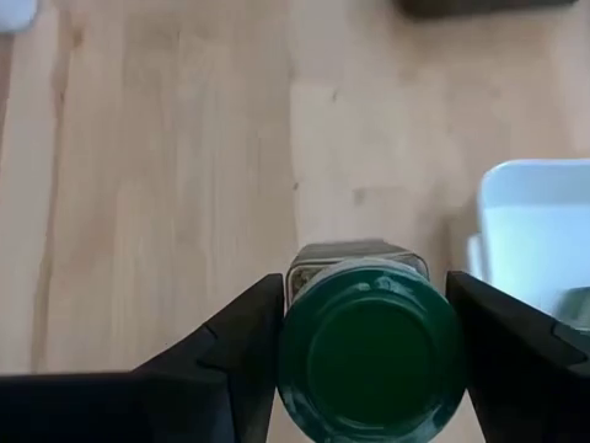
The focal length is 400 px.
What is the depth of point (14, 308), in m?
0.290
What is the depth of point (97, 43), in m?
0.344
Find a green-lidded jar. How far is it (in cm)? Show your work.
Pixel: (371, 369)
Edges: (280, 340), (461, 340)
Apparent span = 461 − 280 = 181 px
Actual span ≈ 4.1 cm
Depth = focal length × actual span ÷ apparent span = 400 × 4.1 ÷ 181 = 9.1 cm
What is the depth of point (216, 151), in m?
0.323
